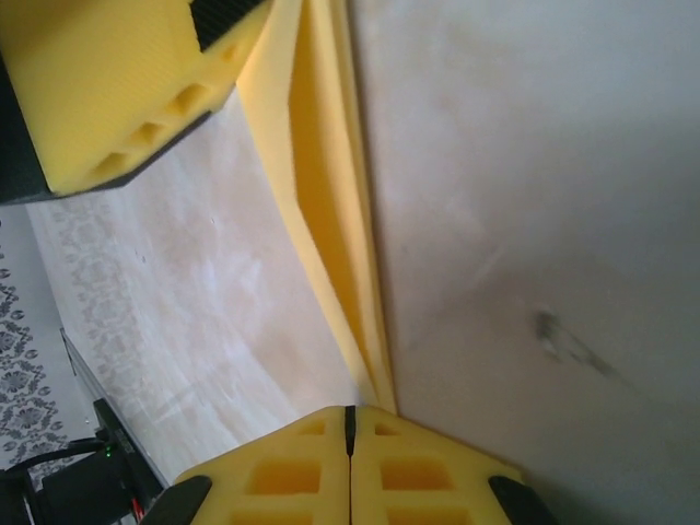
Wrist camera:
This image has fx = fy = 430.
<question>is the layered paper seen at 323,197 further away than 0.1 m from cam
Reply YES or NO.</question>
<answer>NO</answer>
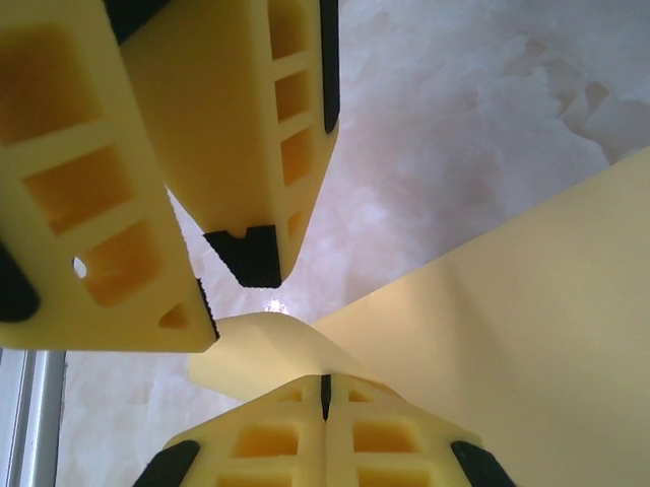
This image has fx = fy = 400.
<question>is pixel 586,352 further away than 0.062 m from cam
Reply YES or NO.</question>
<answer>YES</answer>
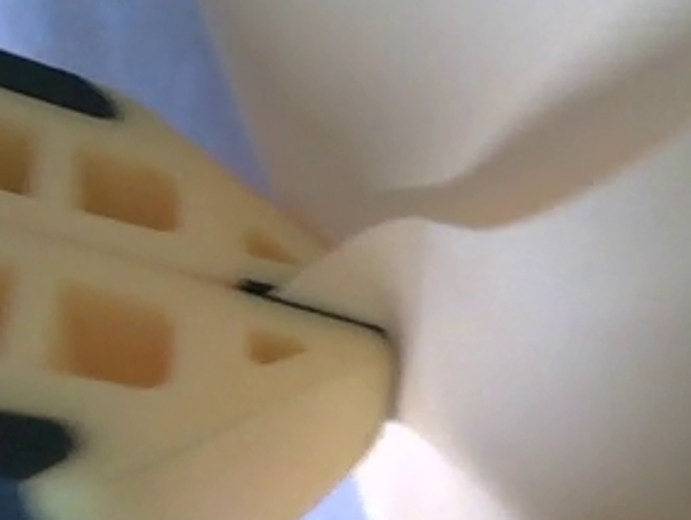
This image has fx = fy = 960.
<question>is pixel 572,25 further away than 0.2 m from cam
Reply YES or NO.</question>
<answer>NO</answer>
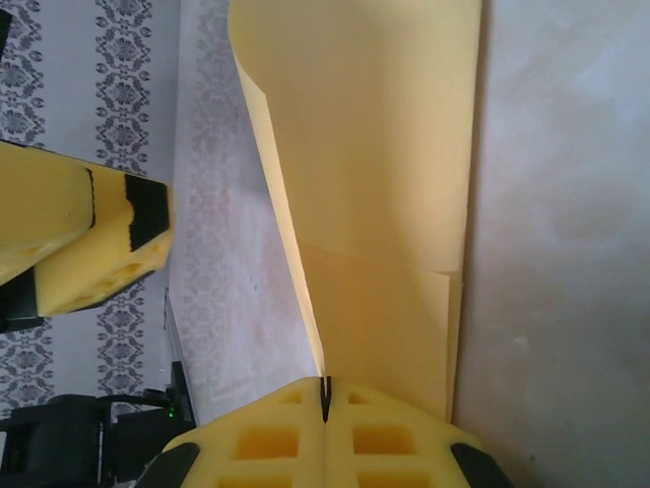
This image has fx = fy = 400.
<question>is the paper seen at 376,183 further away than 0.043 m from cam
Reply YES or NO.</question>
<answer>YES</answer>
